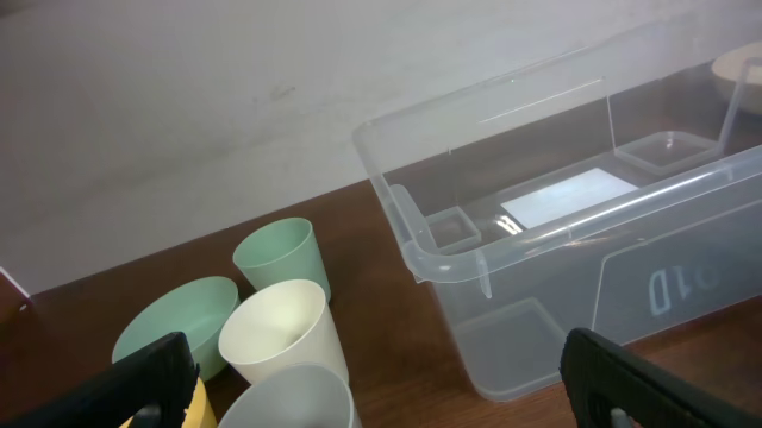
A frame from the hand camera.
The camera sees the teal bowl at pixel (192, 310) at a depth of 41.4 centimetres.
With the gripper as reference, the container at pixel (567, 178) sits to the right.
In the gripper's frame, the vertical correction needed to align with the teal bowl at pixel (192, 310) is 20.3 centimetres down.
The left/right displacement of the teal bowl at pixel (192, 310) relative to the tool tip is 20.5 centimetres left.
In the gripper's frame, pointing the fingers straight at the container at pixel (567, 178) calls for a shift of 21.7 centimetres right and 8.8 centimetres down.
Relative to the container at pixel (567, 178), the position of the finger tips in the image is lower.
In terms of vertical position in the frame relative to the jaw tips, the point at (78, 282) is further up.
